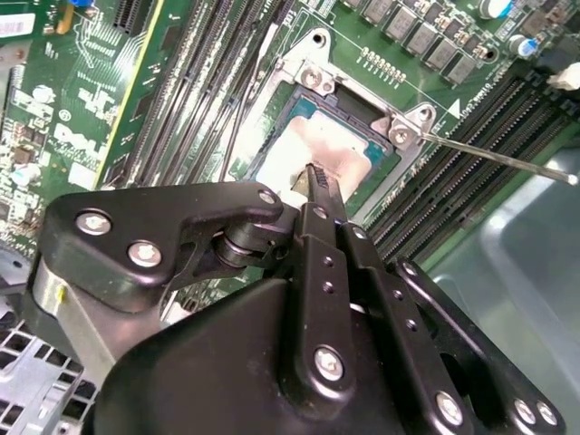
- Distance of pixel column 352, row 67 from the lens? Reply in plain English.
- Approximately 5.9 inches.
- Distance of pixel column 119, row 230 from the lens? Reply in plain English.
- Approximately 2.9 inches.
- Distance of pixel column 474, row 268 from the lens? Reply in plain English.
- Approximately 7.1 inches.
